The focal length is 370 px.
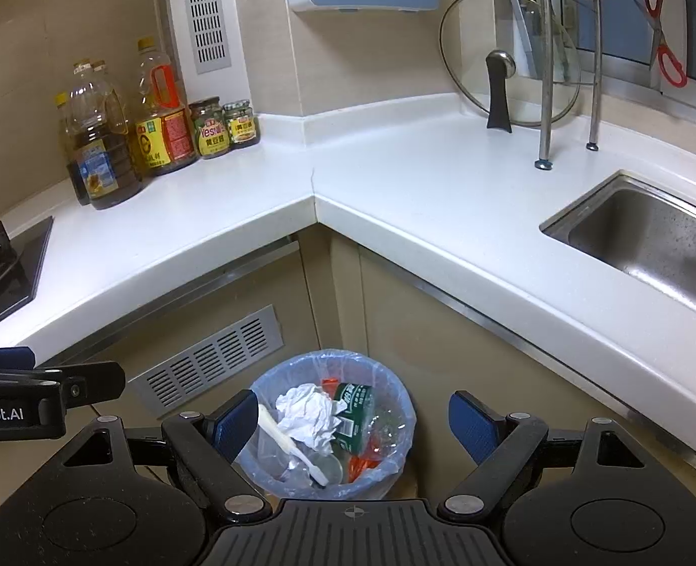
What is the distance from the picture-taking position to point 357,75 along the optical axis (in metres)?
0.659

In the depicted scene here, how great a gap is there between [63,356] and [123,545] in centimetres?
42.4

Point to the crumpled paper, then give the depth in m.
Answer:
[310, 413], 0.443 m

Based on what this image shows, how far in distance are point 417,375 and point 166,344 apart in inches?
13.00

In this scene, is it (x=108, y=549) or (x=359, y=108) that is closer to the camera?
(x=108, y=549)

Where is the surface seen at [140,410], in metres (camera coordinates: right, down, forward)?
(-0.286, 0.171, 0.441)

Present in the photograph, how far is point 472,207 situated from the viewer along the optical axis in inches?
15.98

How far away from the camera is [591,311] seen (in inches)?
9.82

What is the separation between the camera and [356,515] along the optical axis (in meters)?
0.052

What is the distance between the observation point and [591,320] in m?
0.241

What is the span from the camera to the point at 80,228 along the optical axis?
20.71 inches

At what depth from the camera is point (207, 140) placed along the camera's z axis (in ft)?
2.258

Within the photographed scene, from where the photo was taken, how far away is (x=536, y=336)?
276 mm

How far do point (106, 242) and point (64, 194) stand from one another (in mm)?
435

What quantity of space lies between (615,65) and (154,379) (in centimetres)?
106.6

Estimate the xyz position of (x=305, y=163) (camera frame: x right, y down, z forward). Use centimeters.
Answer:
(-6.9, -19.4, 58.6)

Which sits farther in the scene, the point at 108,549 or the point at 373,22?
the point at 373,22

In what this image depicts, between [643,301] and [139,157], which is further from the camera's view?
[139,157]
